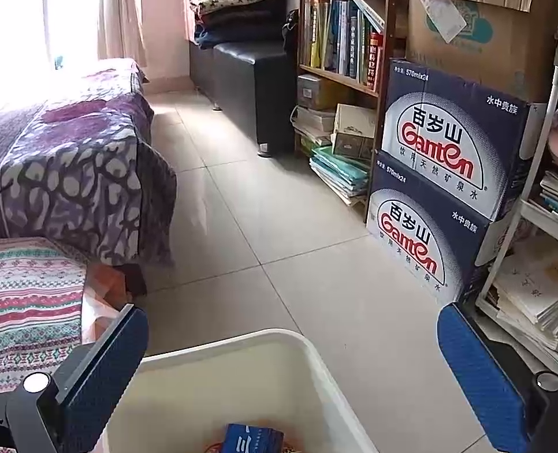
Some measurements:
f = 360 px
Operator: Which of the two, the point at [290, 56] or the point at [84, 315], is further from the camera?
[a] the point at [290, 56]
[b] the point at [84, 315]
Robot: [a]
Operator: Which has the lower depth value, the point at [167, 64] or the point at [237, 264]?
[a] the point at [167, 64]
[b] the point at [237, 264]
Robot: [b]
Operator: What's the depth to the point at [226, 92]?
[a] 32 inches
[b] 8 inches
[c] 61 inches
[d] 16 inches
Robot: [c]
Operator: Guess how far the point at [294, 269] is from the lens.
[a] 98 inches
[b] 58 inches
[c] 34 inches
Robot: [c]
